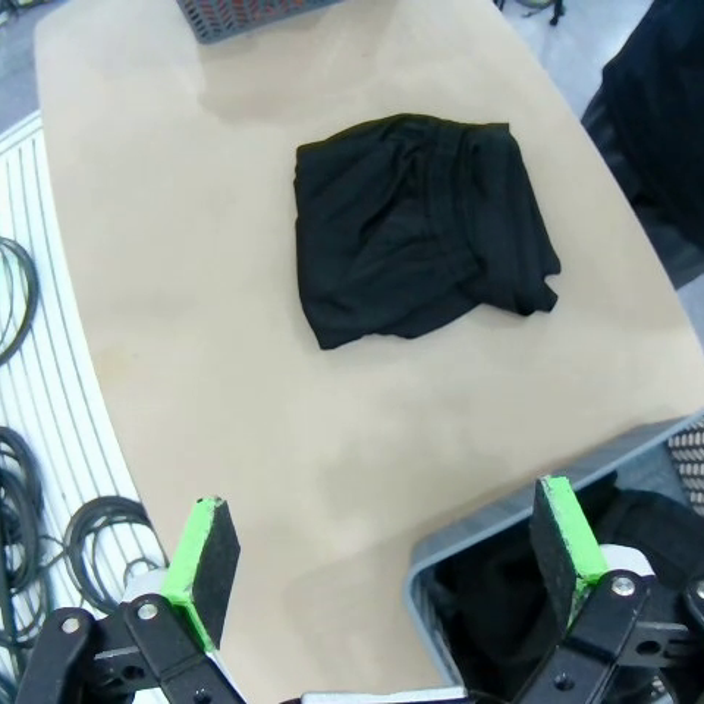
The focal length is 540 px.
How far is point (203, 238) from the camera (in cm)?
51.5
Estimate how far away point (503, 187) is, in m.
0.512
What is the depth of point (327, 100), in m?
0.541
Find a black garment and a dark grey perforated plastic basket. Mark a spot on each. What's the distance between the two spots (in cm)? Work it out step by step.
Black garment: at (423, 228), depth ≈ 48.3 cm
Dark grey perforated plastic basket: at (213, 21), depth ≈ 51.1 cm
Offset in the image plane ≈ 37.1 cm
Depth offset = 51.1 − 48.3 = 2.8 cm
Straight-line distance = √(offset in the image plane² + depth offset²) = √(37.1² + 2.8²) = 37.2 cm
